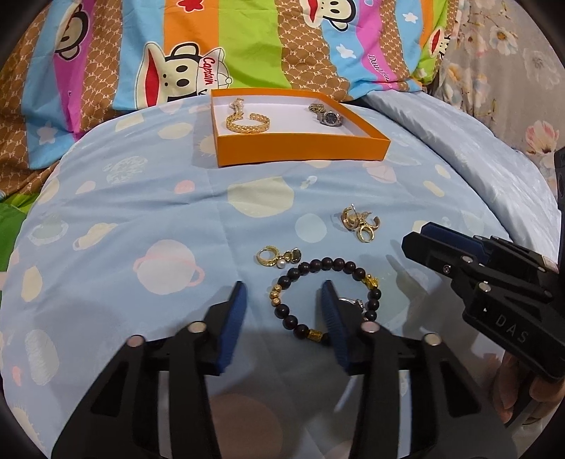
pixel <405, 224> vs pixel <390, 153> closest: Pixel <405, 224>.
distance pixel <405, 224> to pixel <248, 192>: 14.6 cm.
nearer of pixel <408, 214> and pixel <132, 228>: Pixel <132, 228>.
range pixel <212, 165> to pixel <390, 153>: 24.6 cm.
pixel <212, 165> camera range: 20.1 cm.
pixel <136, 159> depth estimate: 19.8 cm.
